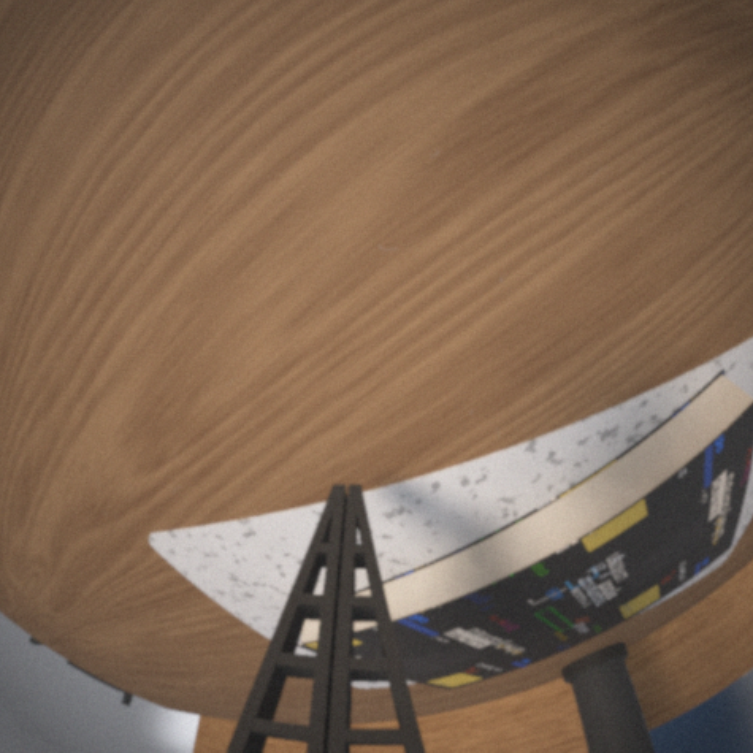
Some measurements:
fingertips to the point at 558,175, forward component along the approach axis only?
Answer: 0.6 inches.
Please estimate the fingertips' distance from the book seen at 577,552.
Answer: Roughly 3.7 inches.
Does the point at 187,99 lie closer than 2.4 inches to the tips of the claw? Return a boolean.
Answer: False
The point at 558,175, left of the hand or right of it?
Answer: That's right.
Relative to the gripper's current aim, how far over and up or down is the point at 349,401?
Answer: Translate 0.0 inches right and 0.9 inches up.
The point at 349,401: how far in front of the fingers, along the direction the hand points?
Answer: I'd say 0.6 inches.
How much up or down, in end-effector terms, separates the jaws' aim from the point at 558,175?
Answer: That's 3.6 inches up, gripper frame.
